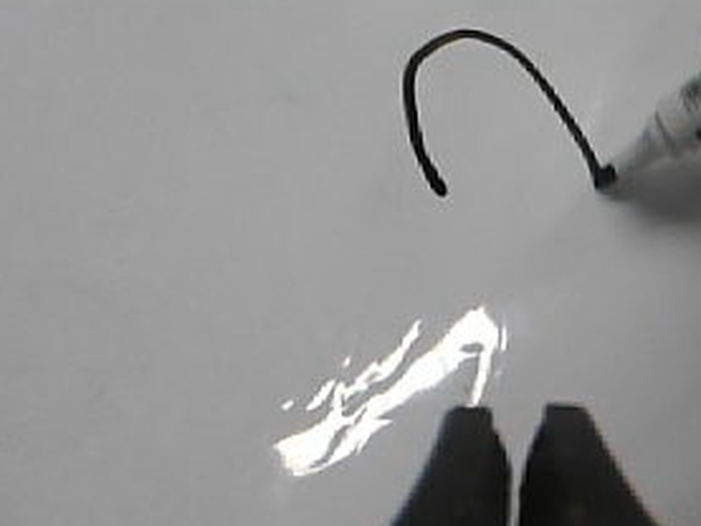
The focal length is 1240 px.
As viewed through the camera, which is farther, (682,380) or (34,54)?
(682,380)

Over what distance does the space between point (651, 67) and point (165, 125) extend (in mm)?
124

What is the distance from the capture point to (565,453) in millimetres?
100

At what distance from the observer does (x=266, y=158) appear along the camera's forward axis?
28.4cm

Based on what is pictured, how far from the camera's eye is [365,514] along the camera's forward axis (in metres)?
0.277

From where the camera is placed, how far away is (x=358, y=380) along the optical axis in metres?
0.281

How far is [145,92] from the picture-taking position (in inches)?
10.99

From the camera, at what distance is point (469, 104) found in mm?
299

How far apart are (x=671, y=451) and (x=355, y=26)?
0.127 meters

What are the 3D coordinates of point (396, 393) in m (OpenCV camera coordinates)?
(0.010, 0.029, 0.283)

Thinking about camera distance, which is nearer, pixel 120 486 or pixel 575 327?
pixel 120 486

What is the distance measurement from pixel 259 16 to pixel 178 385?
3.33 inches

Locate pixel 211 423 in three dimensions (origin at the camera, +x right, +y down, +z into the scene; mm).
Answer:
(-28, 33, 272)

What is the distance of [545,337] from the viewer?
0.294 metres

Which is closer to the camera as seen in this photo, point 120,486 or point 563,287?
point 120,486

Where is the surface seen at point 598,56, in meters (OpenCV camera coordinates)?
(0.063, -0.052, 0.309)

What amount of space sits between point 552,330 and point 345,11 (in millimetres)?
90

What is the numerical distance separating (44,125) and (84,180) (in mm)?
14

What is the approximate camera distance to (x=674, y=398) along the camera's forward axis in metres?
0.300

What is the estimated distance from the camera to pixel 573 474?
0.097 meters

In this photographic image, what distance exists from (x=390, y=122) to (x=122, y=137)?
0.060 m
